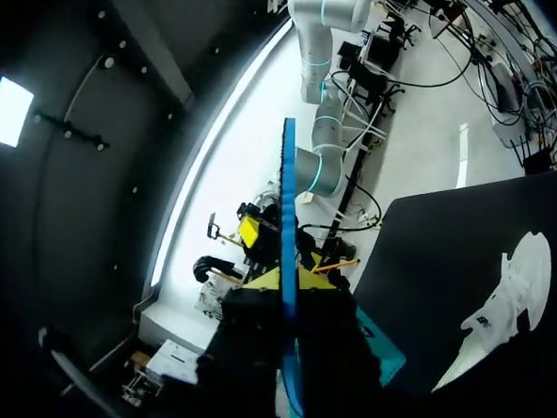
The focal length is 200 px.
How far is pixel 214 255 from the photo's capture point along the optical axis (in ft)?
10.394

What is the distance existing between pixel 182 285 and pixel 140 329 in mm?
1346

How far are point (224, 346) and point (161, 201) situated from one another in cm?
347.3

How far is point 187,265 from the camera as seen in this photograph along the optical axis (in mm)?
3205

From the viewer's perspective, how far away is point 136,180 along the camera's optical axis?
2.662 metres

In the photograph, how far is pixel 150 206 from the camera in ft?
9.664

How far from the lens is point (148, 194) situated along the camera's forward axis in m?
2.949

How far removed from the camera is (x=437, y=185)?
123.4 cm

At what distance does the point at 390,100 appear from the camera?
8.698ft

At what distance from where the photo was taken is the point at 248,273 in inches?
107.71

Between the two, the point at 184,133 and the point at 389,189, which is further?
the point at 184,133

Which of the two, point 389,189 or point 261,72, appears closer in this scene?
point 389,189

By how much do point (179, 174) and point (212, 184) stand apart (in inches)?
23.19

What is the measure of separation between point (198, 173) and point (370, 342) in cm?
336.9

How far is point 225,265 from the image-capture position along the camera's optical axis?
8.307 ft

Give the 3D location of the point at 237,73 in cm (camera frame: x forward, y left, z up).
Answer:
(283.8, 74.9, 234.8)

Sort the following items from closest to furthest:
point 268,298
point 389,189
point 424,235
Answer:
1. point 268,298
2. point 424,235
3. point 389,189

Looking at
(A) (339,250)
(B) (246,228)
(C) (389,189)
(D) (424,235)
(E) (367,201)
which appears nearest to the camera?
(B) (246,228)

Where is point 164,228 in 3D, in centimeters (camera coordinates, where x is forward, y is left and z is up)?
(280.1, 183.8, -33.1)

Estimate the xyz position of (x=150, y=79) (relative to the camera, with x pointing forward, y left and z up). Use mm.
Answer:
(1789, 1741, 1669)

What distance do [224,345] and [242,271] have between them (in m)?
2.788

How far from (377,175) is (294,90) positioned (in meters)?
2.131

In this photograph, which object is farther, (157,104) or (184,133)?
(184,133)
